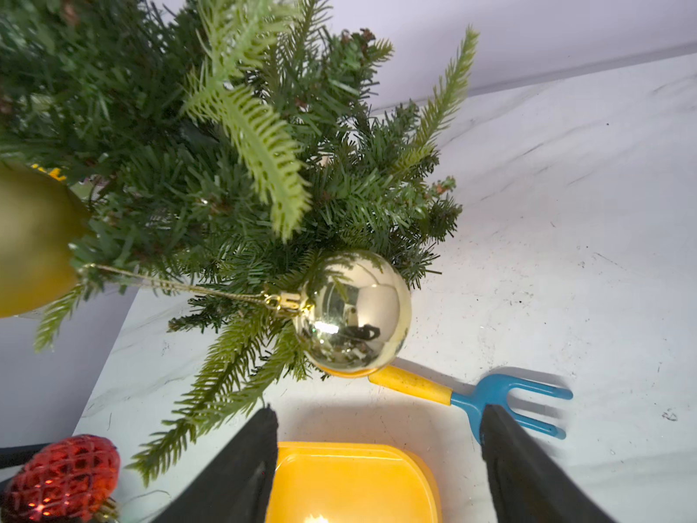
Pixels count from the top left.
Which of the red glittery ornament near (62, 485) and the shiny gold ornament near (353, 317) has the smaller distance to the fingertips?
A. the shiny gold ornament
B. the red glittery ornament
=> A.
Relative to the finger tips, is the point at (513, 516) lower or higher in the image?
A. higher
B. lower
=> B.
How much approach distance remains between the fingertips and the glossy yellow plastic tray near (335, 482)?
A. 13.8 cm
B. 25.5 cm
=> A.
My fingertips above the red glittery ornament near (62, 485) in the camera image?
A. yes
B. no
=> A.
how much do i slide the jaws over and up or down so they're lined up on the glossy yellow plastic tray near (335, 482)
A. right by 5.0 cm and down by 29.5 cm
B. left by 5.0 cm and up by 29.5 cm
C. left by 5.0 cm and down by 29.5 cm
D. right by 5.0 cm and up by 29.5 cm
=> C.
